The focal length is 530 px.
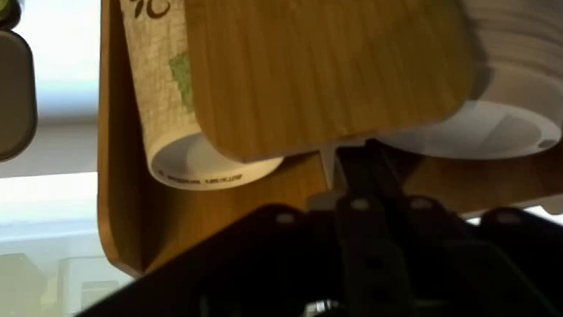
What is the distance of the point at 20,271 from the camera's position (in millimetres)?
1576

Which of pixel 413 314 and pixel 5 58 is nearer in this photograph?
pixel 413 314

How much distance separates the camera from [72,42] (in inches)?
31.29

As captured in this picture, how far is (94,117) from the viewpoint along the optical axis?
0.976m

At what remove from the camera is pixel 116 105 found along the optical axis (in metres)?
0.249

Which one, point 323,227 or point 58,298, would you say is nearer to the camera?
point 323,227

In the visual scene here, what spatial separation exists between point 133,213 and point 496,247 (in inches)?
7.35

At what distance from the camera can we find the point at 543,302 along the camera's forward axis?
0.091 meters

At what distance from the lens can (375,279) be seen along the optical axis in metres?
0.095

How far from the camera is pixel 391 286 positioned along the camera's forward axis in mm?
94

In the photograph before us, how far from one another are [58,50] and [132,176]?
638mm

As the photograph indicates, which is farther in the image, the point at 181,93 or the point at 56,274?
the point at 56,274

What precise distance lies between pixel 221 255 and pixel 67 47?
2.594 feet

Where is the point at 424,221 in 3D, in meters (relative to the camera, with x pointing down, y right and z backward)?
(0.014, 0.033, -0.124)

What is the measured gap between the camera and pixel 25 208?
1.050 metres

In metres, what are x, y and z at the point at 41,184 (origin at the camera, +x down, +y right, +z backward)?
(0.045, -0.422, -0.922)

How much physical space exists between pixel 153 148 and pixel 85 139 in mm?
798
